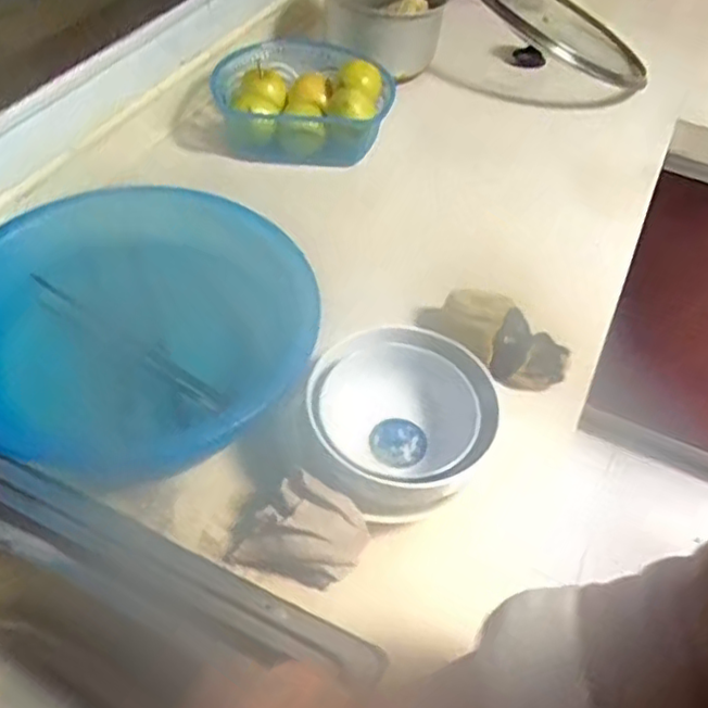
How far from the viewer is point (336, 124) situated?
2.699 feet

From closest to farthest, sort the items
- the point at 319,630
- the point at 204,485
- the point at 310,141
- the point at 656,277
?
the point at 319,630 < the point at 204,485 < the point at 310,141 < the point at 656,277

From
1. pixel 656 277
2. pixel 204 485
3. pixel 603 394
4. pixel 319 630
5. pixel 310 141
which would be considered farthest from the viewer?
pixel 603 394

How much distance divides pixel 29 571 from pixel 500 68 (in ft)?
3.01

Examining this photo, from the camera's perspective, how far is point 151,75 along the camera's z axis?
2.855ft

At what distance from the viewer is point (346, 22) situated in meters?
0.98

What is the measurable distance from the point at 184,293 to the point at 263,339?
0.10m

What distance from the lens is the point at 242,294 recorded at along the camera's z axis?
0.64 meters

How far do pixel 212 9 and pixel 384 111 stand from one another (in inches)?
10.77

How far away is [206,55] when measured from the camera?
3.086 feet

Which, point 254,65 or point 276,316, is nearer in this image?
point 276,316

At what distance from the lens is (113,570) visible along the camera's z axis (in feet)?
1.80

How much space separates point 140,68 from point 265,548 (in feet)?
2.05

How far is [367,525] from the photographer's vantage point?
1.744ft

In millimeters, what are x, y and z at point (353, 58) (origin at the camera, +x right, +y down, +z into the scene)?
(-1, -380, 906)

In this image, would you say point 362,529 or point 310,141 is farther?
point 310,141

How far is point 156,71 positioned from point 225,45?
12.0cm

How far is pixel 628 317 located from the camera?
134.3cm

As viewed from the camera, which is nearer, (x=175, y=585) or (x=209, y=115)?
(x=175, y=585)

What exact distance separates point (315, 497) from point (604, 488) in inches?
51.52

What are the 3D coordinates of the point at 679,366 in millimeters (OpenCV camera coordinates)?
(630, 24, 1364)

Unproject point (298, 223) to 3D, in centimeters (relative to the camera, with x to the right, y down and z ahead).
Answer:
(-7.5, -17.6, 95.0)

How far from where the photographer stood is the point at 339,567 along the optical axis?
1.672 feet
